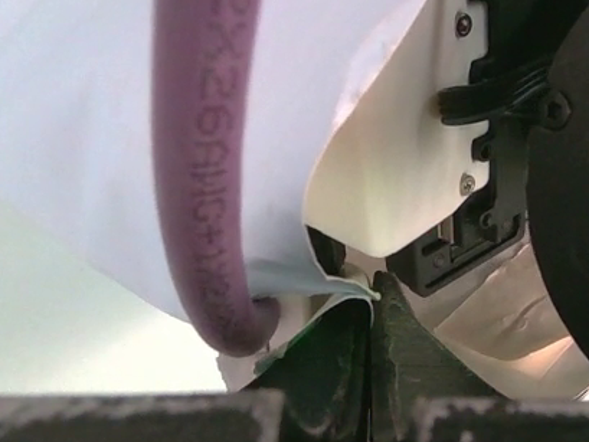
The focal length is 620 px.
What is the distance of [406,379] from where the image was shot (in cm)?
8.2

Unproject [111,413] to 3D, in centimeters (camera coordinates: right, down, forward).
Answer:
(-1.0, 1.0, 3.5)

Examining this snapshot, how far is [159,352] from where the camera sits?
0.336 m

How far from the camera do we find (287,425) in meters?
0.039

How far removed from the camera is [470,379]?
3.08 inches

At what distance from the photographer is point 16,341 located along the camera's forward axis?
12.89 inches

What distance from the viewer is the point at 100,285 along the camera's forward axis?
0.339m

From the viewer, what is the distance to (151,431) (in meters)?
0.034

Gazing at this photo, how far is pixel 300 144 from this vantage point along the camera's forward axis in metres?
0.105

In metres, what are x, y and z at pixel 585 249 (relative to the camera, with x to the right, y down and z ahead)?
(0.051, 0.005, 0.102)
